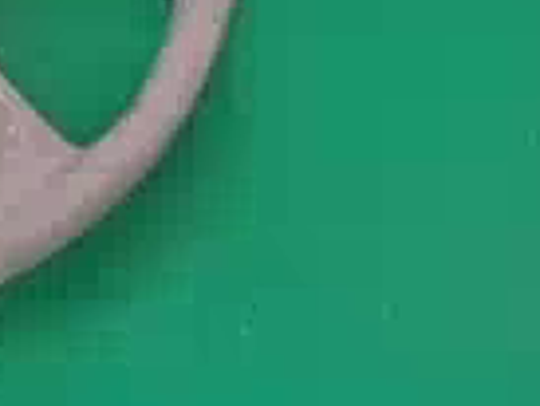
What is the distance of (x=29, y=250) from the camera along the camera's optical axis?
240 millimetres

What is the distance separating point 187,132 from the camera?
309 mm

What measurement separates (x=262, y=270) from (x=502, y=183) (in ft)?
0.42

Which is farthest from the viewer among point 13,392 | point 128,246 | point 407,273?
point 407,273

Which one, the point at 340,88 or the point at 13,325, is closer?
the point at 13,325

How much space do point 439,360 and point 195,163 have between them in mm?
129

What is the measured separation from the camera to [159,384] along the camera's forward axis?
11.21 inches

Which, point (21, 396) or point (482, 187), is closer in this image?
point (21, 396)

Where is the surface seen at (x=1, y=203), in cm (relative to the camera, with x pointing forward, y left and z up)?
(24.9, 8.1, 0.0)

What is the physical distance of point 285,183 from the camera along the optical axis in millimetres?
328

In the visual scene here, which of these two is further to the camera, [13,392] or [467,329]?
[467,329]

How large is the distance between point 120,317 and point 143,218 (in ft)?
0.12

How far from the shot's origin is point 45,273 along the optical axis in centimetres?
27.1

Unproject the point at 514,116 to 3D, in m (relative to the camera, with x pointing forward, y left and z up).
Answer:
(0.396, -0.105, 0.037)

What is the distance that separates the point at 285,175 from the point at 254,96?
0.105ft

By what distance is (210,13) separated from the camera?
11.09 inches

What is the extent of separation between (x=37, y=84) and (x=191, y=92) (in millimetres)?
53

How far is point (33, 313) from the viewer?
26.7cm

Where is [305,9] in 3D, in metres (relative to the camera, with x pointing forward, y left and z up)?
(0.348, -0.012, 0.076)

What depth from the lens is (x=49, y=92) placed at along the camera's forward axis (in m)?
0.28

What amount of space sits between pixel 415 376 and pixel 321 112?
0.361ft

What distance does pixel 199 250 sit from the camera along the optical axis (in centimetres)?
30.3

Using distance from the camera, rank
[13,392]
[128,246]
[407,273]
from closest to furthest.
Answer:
[13,392]
[128,246]
[407,273]
